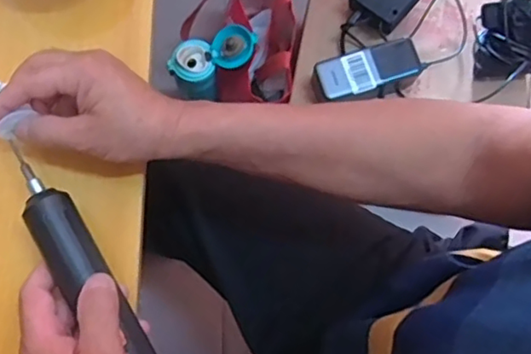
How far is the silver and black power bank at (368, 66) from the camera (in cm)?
74.9
